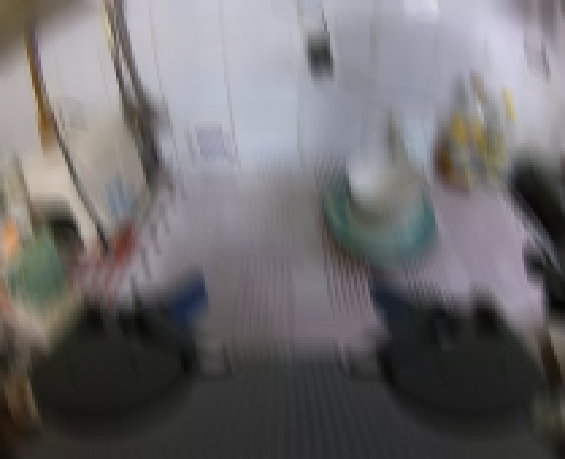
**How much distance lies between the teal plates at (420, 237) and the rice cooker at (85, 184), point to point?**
It comes to 56.4cm.

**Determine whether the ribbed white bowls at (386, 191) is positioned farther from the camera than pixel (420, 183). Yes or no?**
Yes

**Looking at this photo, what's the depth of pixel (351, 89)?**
I'd say 50.2cm.

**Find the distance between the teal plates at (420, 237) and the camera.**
I'd estimate 40.1cm.

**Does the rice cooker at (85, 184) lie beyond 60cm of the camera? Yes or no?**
No

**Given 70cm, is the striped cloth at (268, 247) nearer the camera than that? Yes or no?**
Yes

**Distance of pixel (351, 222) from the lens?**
Looks like 42.0cm.

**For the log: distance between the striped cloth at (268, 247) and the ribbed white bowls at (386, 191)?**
About 21.5cm apart.

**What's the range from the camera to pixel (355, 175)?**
Approximately 39.8cm.

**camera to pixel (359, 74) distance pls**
It's about 47.9cm away.

